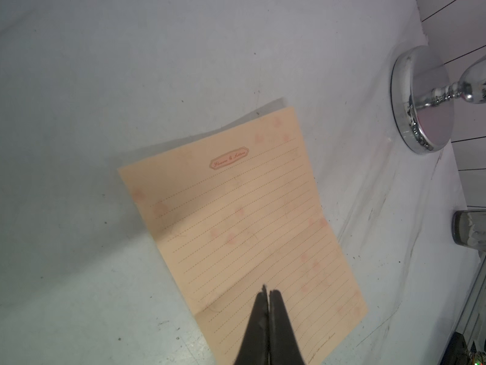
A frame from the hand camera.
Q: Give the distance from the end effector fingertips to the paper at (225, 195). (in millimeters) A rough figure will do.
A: approximately 82 mm
